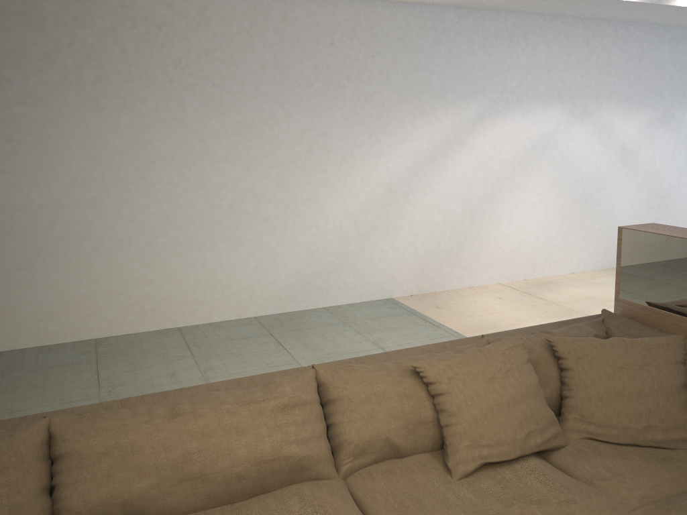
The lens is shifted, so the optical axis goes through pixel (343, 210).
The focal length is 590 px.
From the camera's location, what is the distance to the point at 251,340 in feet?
13.7

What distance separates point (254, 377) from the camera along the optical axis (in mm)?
1999

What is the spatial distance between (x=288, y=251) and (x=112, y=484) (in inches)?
127

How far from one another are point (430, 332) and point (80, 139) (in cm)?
280

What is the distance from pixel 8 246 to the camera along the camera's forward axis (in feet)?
13.0

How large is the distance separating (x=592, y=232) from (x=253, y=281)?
11.6 feet

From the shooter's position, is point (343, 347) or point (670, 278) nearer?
point (670, 278)

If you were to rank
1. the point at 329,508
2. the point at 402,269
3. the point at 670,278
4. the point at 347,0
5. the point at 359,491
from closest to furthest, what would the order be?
the point at 329,508 < the point at 359,491 < the point at 670,278 < the point at 347,0 < the point at 402,269

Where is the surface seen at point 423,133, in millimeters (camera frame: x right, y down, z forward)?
(694, -673, 5133)

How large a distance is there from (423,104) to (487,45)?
836 mm

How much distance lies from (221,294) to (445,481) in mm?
3064

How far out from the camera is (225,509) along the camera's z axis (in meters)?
1.66

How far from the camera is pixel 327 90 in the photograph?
474cm

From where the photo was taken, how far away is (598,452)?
1.92 meters

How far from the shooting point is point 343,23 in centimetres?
473

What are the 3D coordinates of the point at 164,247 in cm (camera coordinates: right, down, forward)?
(-132, 27, 437)

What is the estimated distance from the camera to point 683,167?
6491mm

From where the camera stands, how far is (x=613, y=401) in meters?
2.00

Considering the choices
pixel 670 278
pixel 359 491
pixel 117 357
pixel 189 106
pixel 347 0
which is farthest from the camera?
pixel 347 0

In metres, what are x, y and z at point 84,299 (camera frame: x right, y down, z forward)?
(-1.83, 0.63, 4.19)

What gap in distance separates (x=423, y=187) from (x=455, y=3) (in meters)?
1.56

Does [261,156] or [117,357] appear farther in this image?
[261,156]

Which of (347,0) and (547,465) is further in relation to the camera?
(347,0)
